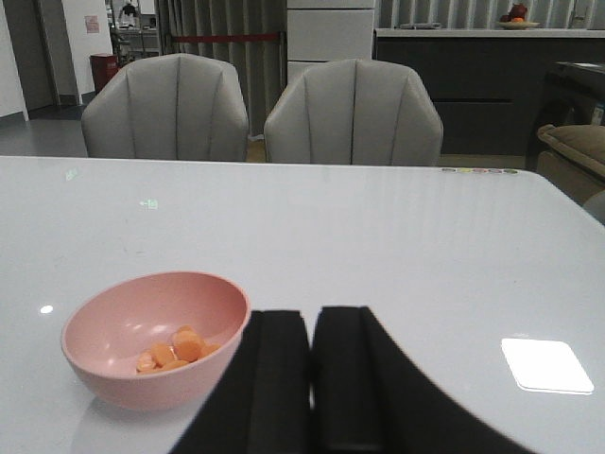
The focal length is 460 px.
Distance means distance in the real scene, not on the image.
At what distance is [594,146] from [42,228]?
1418 mm

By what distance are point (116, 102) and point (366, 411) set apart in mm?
1436

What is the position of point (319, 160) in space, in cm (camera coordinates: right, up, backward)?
(5.8, 16.1, -134.0)

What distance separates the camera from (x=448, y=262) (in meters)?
0.554

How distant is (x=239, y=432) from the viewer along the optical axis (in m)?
0.071

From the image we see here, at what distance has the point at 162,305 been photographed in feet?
1.334

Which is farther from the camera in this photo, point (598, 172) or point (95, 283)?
point (598, 172)

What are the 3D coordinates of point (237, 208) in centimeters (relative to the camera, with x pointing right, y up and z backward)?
(-9.5, 1.2, -71.0)

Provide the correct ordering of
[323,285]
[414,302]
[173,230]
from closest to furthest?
[414,302], [323,285], [173,230]

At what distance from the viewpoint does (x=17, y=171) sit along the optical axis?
876mm

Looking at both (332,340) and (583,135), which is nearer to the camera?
(332,340)

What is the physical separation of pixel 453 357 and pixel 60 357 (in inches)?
13.01

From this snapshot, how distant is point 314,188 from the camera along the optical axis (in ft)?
2.604

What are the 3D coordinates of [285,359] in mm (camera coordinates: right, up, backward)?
(-3, -28, -92)

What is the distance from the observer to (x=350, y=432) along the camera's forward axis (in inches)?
3.06

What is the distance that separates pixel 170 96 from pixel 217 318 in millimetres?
1150

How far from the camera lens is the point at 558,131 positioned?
152.7cm

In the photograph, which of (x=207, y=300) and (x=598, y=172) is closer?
(x=207, y=300)

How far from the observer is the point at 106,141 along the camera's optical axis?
1353 millimetres

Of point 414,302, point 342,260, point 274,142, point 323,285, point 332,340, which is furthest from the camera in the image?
point 274,142

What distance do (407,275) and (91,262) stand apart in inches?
14.45

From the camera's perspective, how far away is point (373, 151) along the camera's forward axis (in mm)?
1313
